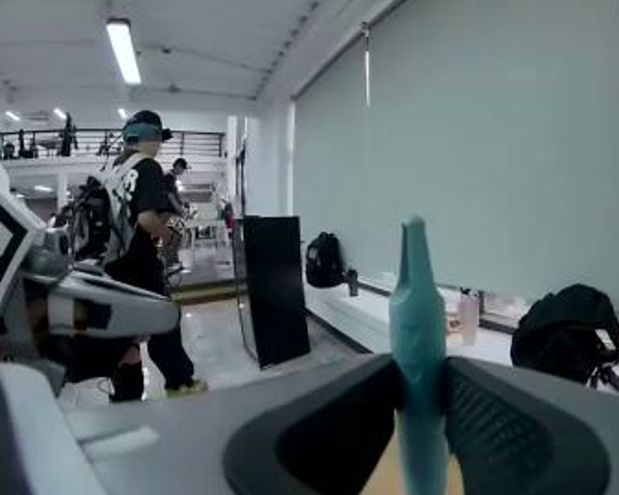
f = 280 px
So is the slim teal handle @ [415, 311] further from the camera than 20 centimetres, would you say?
nope
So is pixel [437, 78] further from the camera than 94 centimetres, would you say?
yep
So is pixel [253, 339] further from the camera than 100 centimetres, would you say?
yep
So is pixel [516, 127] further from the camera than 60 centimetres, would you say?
yep
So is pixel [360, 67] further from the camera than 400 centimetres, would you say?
nope
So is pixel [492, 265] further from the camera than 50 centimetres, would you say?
yep
